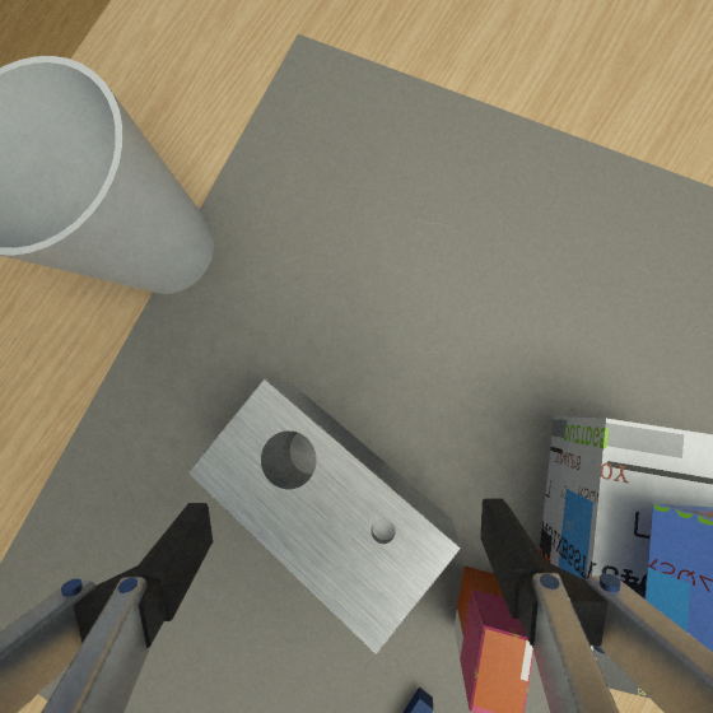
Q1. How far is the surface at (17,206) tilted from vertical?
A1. 7 degrees

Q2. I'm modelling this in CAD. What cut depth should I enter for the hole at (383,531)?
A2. 6 mm

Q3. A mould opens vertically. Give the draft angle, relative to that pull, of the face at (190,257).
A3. 7 degrees

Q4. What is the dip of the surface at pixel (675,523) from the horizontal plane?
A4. 55 degrees

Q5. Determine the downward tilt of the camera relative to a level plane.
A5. 79 degrees

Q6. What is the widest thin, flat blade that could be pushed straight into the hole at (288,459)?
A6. 27 mm

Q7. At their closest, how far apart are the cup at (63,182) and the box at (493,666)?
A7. 218 mm

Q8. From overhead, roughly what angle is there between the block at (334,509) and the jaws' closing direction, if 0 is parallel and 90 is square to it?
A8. 41 degrees

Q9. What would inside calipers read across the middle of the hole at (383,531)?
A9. 11 mm

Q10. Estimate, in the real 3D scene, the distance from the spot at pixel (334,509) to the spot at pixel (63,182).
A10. 222 mm

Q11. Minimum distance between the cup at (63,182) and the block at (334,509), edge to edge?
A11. 85 mm

